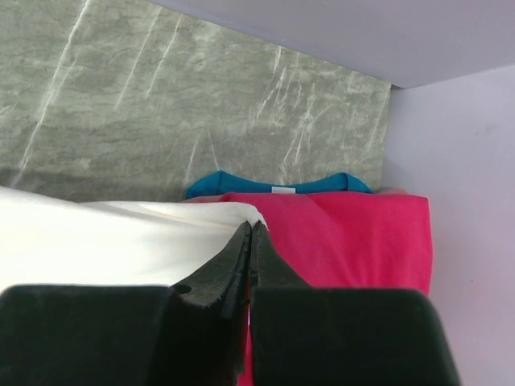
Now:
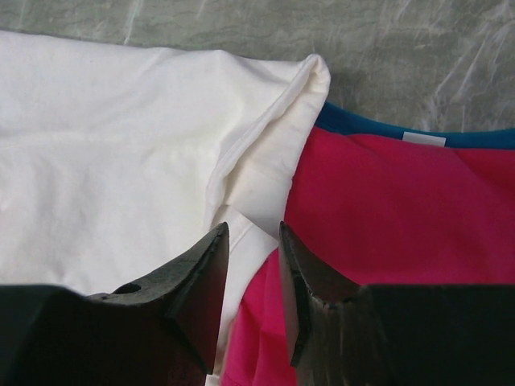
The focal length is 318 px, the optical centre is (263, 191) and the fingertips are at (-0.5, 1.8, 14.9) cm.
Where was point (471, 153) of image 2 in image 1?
[315, 196]
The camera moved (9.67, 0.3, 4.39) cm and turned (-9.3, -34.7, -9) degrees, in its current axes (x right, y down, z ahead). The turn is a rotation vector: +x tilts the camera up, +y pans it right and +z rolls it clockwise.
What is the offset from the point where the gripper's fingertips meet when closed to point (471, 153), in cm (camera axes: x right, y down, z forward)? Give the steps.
Match in image 1: (315, 196)
Lens distortion: small
Without the rotation = (315, 196) rotated by (9.3, 34.7, 9) degrees = (574, 165)
Disparity in x = 574 - 471 = 103 px
Pixels from centre = 574 - 263 = 311 px
Depth = (focal length * move right - pixels from centre * move ahead) / disparity = (318 * 9.67 - 311 * 4.39) / 103 = (3075.06 - 1365.29) / 103 = 1709.77 / 103 = 16.6 cm
Right of the camera = (x - centre x) * depth / focal length = (471 - 263) * 16.6 / 318 = 10.9 cm
Down from the camera = (y - centre y) * depth / focal length = (153 - 191) * 16.6 / 318 = -2.0 cm
Offset = (right, down, depth) - fingertips = (10.9, -2.0, 16.6) - (-0.5, 1.8, 14.9) = (11.4, -3.8, 1.7) cm
Between the fingers? no
